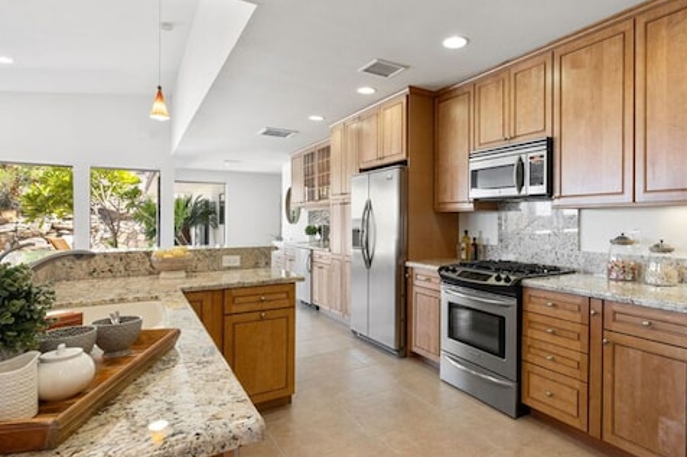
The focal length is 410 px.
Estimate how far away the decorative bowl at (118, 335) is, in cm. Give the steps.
Opposite edges: (92, 325), (142, 325)
Real size ~ 13.3 cm
Apparent size = 142 - 92 = 50 px
Distance from the camera = focal length * real size / apparent size = 410 * 13.3 / 50 = 109.1 cm
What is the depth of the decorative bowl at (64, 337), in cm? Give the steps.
Opposite edges: (39, 338), (96, 339)
Real size ~ 13.5 cm
Apparent size = sqrt((96 - 39)**2 + (339 - 338)**2) = 57 px
Distance from the camera = focal length * real size / apparent size = 410 * 13.5 / 57 = 97.1 cm
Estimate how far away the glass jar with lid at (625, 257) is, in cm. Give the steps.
Opposite edges: (623, 233), (623, 281)
Real size ~ 30.7 cm
Apparent size = 281 - 233 = 48 px
Distance from the camera = focal length * real size / apparent size = 410 * 30.7 / 48 = 262.2 cm
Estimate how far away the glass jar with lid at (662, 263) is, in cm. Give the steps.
Opposite edges: (662, 239), (662, 286)
Real size ~ 27.7 cm
Apparent size = 286 - 239 = 47 px
Distance from the camera = focal length * real size / apparent size = 410 * 27.7 / 47 = 241.6 cm
